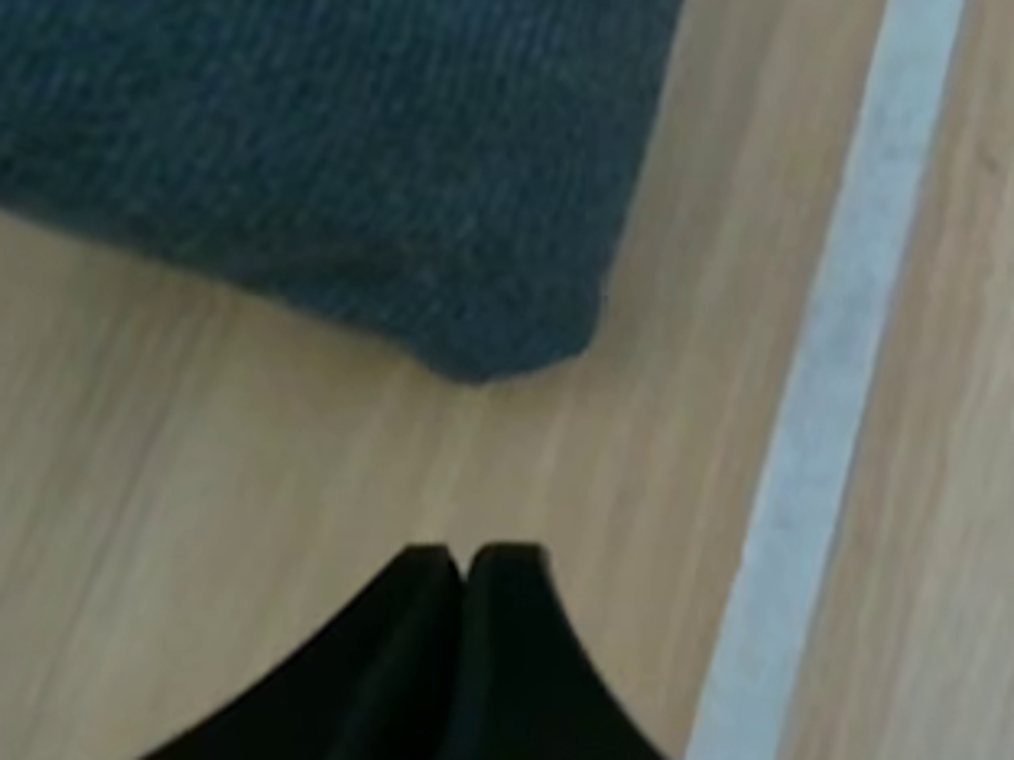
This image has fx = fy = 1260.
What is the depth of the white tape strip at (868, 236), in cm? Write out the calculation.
True size ≈ 1.2 cm
Endpoints: (829, 226), (904, 246)
Apparent size = √((904 - 829)² + (246 - 226)²) = 78 px
Depth = focal length × true size / apparent size = 1260 × 1.2 / 78 = 19.4 cm
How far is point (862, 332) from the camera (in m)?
0.186
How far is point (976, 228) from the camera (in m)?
0.191
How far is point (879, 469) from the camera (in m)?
0.180
